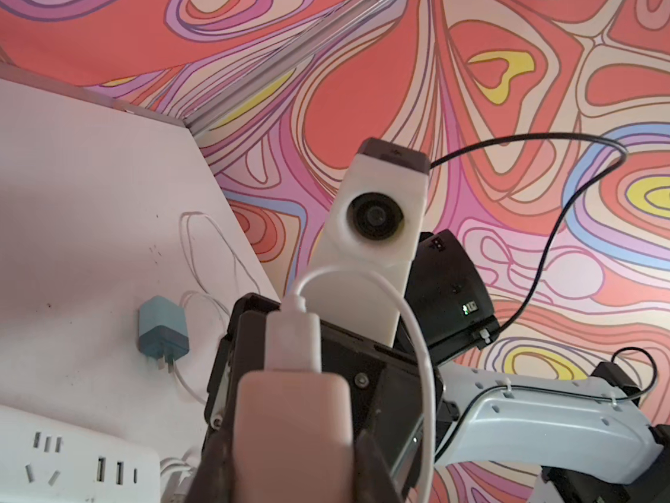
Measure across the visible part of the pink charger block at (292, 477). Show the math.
Physical span ~ 2.4 cm
Edges: (237, 481), (354, 474)
Span in the image = sqrt((354 - 237)**2 + (481 - 474)**2) = 117 px
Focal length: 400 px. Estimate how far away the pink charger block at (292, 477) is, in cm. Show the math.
Distance = focal length * physical span / span in the image = 400 * 2.4 / 117 = 8.2 cm
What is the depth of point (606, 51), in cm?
65.8
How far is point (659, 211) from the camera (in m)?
0.665
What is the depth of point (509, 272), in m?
0.725
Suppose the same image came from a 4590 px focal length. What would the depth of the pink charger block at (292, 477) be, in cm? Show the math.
Distance = focal length * physical span / span in the image = 4590 * 2.4 / 117 = 94.2 cm
